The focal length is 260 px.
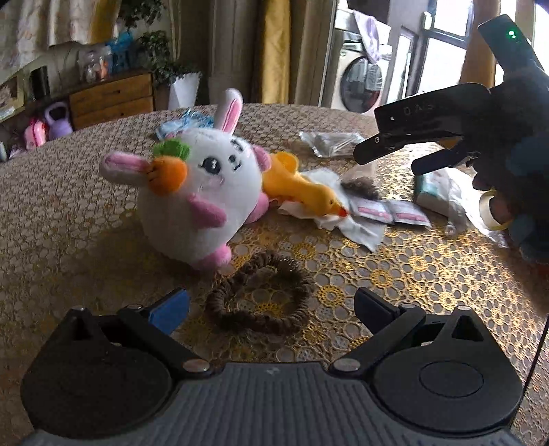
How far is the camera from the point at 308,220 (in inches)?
9.54

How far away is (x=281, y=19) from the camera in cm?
111.8

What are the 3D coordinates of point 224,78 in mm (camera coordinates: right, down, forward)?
(-298, -962, 1417)

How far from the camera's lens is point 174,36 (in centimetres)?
119.4

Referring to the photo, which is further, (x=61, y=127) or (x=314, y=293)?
(x=61, y=127)

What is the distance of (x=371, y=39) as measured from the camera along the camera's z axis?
4.489ft

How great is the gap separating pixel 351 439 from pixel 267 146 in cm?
36.9

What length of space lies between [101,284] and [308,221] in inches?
7.53

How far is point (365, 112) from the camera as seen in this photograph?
6.060 ft

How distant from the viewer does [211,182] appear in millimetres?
154

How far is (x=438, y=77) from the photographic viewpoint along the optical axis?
6.146ft

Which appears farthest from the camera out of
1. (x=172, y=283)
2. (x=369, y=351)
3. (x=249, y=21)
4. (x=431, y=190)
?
(x=249, y=21)

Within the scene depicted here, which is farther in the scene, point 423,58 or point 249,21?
point 423,58

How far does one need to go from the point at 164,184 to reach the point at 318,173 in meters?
0.186

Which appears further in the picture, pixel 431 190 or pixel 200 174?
pixel 431 190

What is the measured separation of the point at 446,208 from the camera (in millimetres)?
263

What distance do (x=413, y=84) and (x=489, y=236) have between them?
8.893 ft

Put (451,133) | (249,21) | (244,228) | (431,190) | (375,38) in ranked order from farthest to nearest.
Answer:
(375,38), (249,21), (431,190), (244,228), (451,133)

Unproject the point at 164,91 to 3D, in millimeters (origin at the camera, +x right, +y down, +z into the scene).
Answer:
(-650, -831, 1295)

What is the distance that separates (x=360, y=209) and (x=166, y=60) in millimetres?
1598

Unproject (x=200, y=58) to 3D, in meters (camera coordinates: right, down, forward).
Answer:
(-0.472, -1.126, 1.378)

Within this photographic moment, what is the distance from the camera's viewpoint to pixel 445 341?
5.9 cm

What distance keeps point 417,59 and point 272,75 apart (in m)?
1.822
